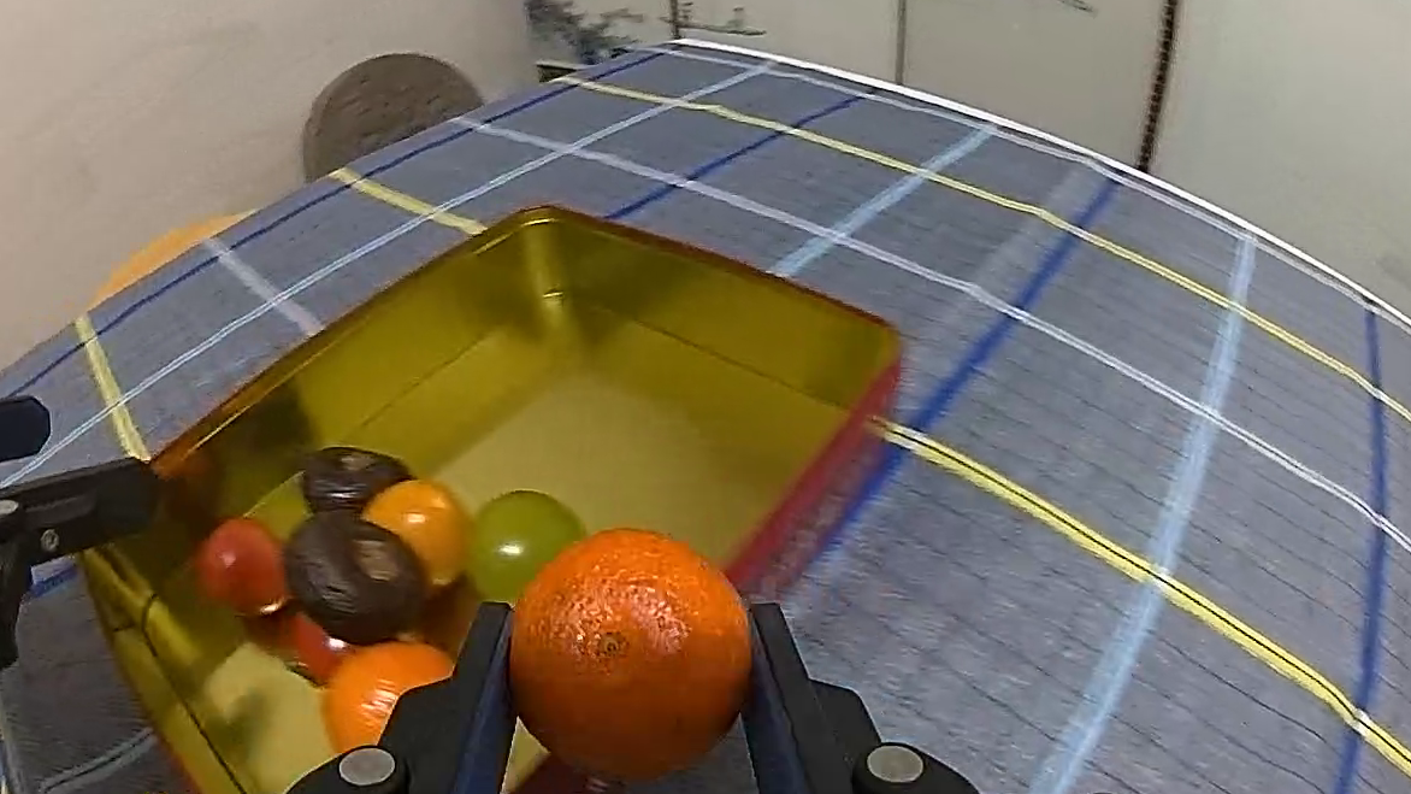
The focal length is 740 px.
If I drag the red tomato at (240, 564) straight toward the orange at (627, 635), which way does it move in the image, right or left?
right
Would it be wrong to say the red tomato at (240, 564) is in the left half of the picture?
no
If the gripper always grabs whichever remaining object is closest to the camera, would it grab the red tomato at (240, 564) earlier than the orange at (627, 635)?
no
